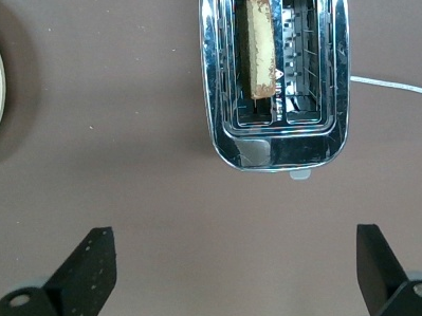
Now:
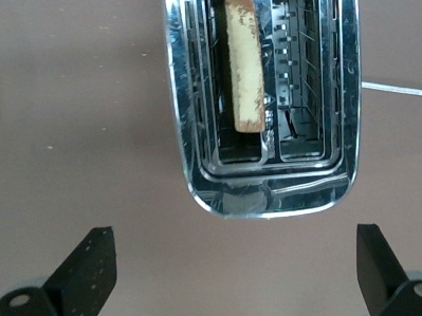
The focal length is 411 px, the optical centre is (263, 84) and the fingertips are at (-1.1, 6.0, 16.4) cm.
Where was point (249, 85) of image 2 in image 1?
[265, 57]
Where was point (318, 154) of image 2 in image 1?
[316, 120]
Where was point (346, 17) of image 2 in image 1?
[338, 11]
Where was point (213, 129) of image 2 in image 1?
[234, 100]
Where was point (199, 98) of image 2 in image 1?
[224, 73]
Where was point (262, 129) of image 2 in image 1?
[273, 93]
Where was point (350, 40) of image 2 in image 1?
[341, 29]
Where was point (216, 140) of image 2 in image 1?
[236, 109]
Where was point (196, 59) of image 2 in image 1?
[223, 42]
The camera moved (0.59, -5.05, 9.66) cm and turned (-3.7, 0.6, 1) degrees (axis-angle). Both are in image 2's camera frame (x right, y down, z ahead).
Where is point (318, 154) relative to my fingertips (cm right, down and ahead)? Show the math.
Match in image 1: (316, 120)
Lens distortion: small
Without the rotation = (316, 120) rotated by (3.7, -0.6, -1) degrees = (312, 92)
Shift in y = 92 - 154 = -62 px
Pixels from centre = 92 - 84 = 8 px
Depth = (focal length * move down - pixels from centre * move ahead) / shift = (411 * (-5.05) - 8 * 9.66) / (-62) = (-2075.55 - 77.28) / (-62) = -2152.83 / (-62) = 34.7 cm
Right of the camera = (x - centre x) * depth / focal length = (318 - 263) * 34.7 / 411 = 4.6 cm
Down from the camera = (y - centre y) * depth / focal length = (154 - 84) * 34.7 / 411 = 5.9 cm
Offset = (right, down, depth) - fingertips = (4.6, 5.9, 34.7) - (-1.1, 6.0, 16.4) = (5.7, -0.1, 18.3) cm
Between the fingers? no
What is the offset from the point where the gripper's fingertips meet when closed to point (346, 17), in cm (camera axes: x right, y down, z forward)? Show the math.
Match in image 1: (338, 11)
Lens distortion: small
Without the rotation = (338, 11) rotated by (3.7, -0.6, -1) degrees = (333, -18)
Shift in y = -18 - 17 = -35 px
Pixels from centre = -18 - 84 = -102 px
Depth = (focal length * move down - pixels from centre * move ahead) / shift = (411 * (-5.05) - (-102) * 9.66) / (-35) = (-2075.55 - (-985.32)) / (-35) = -1090.23 / (-35) = 31.1 cm
Right of the camera = (x - centre x) * depth / focal length = (346 - 263) * 31.1 / 411 = 6.3 cm
Down from the camera = (y - centre y) * depth / focal length = (17 - 84) * 31.1 / 411 = -5.1 cm
Offset = (right, down, depth) - fingertips = (6.3, -5.1, 31.1) - (-1.1, 6.0, 16.4) = (7.4, -11.1, 14.7) cm
Between the fingers? no
